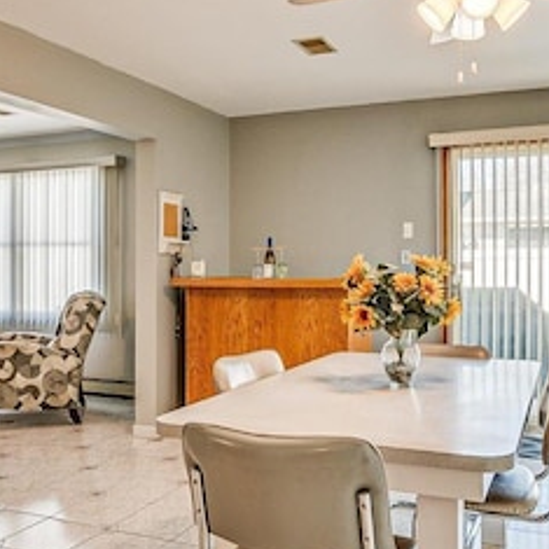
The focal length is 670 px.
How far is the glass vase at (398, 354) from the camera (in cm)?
249.2
